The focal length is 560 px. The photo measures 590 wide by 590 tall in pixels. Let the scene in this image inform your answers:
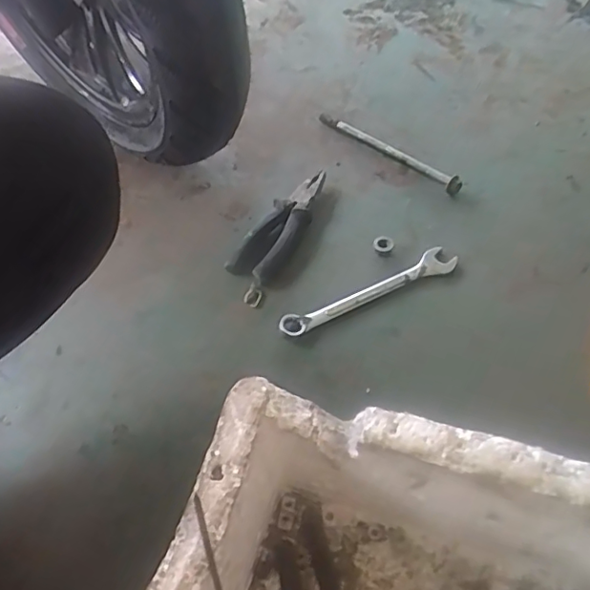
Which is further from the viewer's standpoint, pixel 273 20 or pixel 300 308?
pixel 273 20

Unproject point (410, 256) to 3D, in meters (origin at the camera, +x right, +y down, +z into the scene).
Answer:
(0.124, -0.041, 0.601)

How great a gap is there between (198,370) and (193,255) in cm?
15.0

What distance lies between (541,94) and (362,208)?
311 mm

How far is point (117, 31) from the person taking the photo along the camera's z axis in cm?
57.7

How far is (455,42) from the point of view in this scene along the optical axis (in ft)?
2.84

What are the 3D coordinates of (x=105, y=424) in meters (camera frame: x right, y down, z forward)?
(-0.174, 0.118, 0.515)

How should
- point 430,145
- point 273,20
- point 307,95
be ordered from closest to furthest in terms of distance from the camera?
point 430,145
point 307,95
point 273,20

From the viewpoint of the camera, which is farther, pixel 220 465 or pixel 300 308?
pixel 300 308

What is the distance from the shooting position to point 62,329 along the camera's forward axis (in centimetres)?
58.2

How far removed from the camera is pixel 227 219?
0.67 m

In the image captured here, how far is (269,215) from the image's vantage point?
2.117 ft

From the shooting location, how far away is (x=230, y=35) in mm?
476

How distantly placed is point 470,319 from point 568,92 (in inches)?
16.47

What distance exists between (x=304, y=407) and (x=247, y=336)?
8.37 inches

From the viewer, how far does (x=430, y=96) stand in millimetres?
772

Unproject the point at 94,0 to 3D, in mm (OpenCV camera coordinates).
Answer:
(-205, -300, 573)

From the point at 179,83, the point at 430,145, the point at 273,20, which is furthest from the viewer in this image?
the point at 273,20

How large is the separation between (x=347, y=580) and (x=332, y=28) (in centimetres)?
80.2

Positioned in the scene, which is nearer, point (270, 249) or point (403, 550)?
point (403, 550)

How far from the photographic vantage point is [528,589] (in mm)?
374

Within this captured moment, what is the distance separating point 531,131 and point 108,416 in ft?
1.97

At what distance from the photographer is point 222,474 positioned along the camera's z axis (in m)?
0.32
